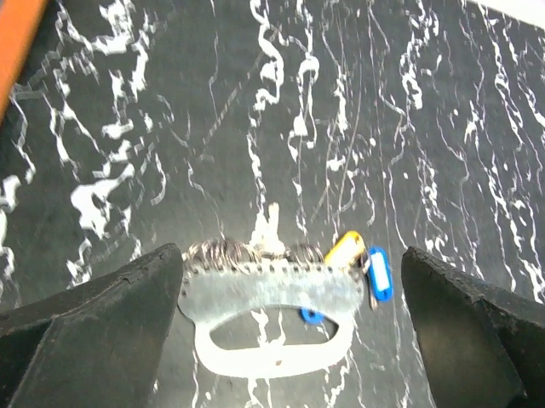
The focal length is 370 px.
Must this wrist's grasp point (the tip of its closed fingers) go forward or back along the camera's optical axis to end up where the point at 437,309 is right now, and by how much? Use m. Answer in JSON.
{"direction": "back", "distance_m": 0.041}

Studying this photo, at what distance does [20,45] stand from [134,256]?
0.167 meters

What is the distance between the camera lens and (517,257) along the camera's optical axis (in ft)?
1.274

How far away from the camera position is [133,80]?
1.014 ft

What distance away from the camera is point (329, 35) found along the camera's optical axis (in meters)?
0.395

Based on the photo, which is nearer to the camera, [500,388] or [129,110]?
[500,388]

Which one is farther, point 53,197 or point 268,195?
point 268,195

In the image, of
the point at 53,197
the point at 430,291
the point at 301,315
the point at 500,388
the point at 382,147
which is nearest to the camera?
the point at 500,388

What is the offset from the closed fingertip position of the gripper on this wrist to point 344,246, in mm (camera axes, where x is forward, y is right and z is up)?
(169, 56, -18)

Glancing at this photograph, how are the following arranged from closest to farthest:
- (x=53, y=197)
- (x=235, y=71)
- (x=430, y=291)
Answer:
(x=430, y=291)
(x=53, y=197)
(x=235, y=71)

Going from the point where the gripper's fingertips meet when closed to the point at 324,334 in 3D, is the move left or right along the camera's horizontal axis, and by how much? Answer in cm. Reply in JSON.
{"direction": "right", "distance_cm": 3.5}

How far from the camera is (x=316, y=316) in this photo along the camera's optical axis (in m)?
0.296

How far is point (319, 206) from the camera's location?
1.080 ft

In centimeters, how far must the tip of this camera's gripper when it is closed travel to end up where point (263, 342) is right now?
15.8

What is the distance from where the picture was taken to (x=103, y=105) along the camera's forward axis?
0.969ft

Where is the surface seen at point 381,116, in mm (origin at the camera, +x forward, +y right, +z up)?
(384, 116, 92)

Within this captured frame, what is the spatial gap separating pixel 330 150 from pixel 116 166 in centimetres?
18.7

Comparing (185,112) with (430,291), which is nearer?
(430,291)

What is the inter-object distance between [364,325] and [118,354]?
251mm

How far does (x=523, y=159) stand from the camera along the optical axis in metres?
0.440

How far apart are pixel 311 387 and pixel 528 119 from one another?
445 mm

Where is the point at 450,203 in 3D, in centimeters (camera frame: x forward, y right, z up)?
(38.0, 19.0, 0.0)

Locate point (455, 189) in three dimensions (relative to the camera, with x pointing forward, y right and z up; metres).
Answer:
(0.388, 0.200, 0.016)

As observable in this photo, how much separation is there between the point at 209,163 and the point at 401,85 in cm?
24.4

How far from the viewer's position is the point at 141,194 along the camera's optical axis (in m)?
0.285

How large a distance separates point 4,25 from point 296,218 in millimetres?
253

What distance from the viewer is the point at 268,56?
36.0 centimetres
